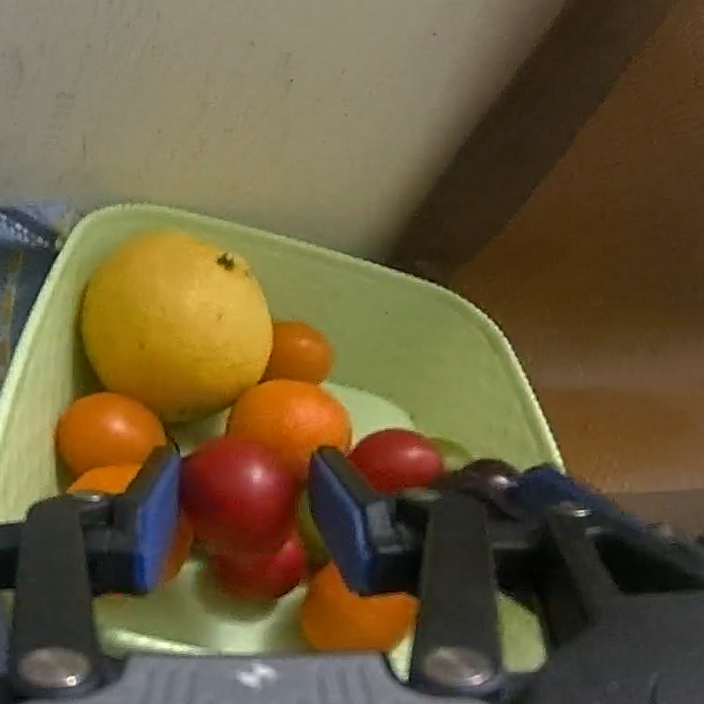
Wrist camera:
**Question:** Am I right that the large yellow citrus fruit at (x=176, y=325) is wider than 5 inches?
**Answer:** No.

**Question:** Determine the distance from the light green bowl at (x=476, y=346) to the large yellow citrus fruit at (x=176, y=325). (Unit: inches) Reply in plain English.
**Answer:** Looks like 5.0 inches.

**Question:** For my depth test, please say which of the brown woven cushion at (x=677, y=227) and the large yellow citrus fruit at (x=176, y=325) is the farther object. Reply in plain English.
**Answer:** The brown woven cushion, it's more distant.

